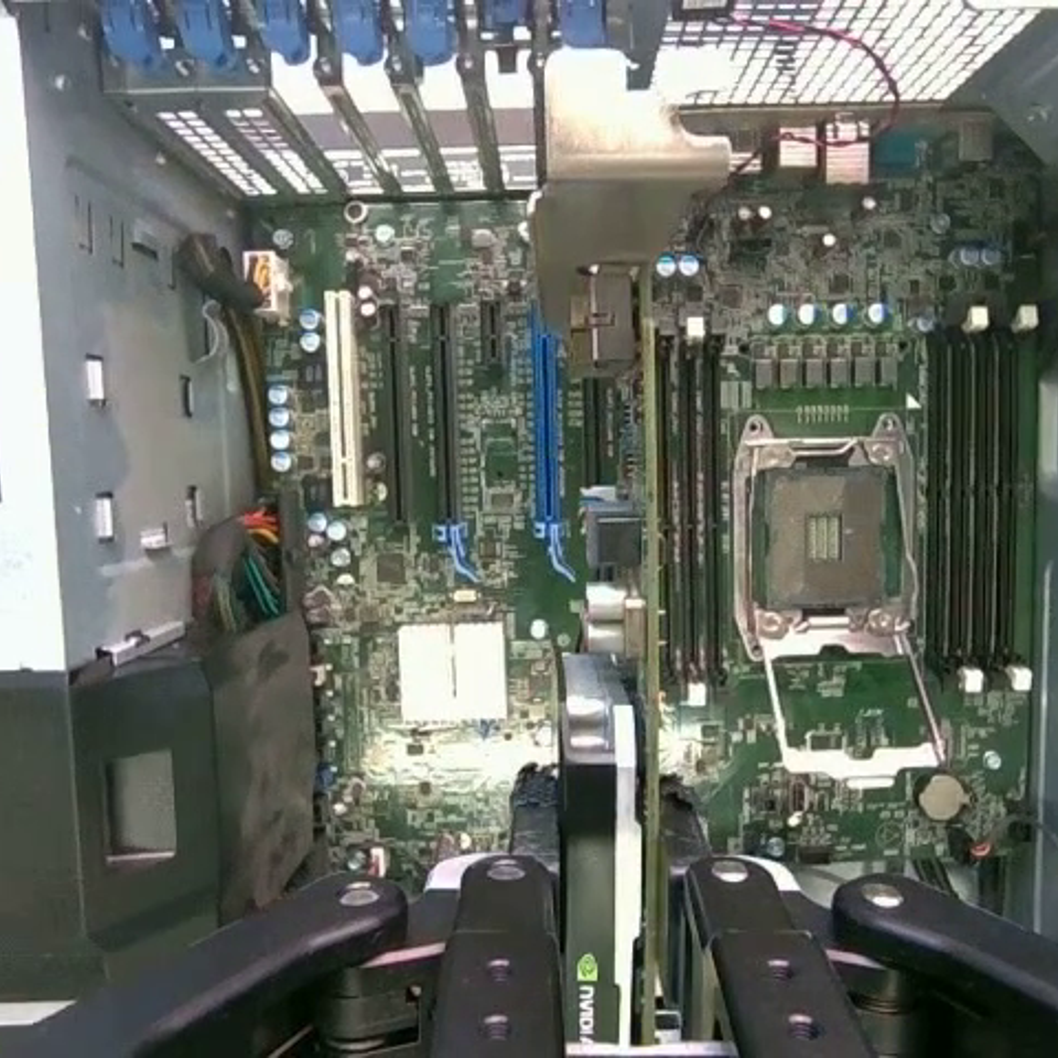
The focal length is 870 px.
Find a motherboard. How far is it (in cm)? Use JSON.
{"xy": [843, 380], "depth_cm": 35.7}
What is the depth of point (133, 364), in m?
0.264
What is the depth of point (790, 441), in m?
0.359
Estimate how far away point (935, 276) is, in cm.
35.8
